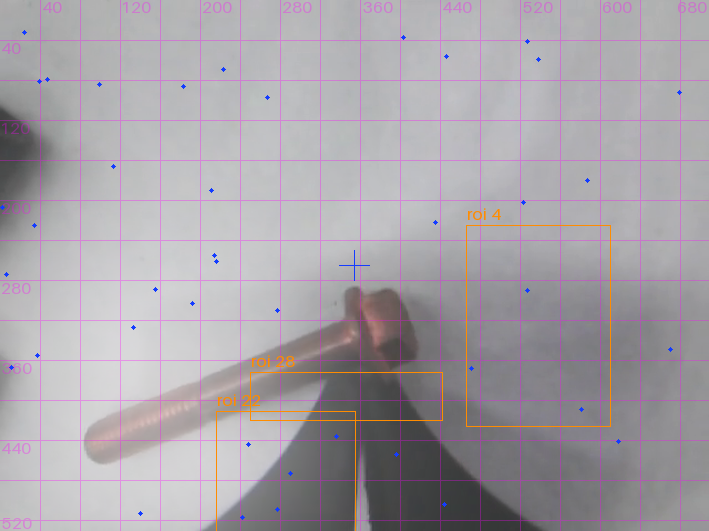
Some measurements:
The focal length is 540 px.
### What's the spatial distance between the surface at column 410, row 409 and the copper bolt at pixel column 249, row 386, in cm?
Roughly 3.6 centimeters in a straight line.

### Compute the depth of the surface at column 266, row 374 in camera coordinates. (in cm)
Somewhere near 10.8 centimeters.

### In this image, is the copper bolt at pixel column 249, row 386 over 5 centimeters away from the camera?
Yes

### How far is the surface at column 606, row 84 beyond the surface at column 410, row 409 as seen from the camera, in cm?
About 2.4 centimeters.

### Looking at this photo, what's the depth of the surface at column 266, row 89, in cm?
Depth: 11.6 centimeters.

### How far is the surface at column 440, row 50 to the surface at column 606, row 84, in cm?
About 3.5 centimeters apart.

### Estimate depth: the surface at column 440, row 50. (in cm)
Somewhere near 11.4 centimeters.

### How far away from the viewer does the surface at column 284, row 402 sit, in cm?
That's 12.4 centimeters.

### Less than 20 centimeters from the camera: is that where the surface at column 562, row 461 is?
Yes

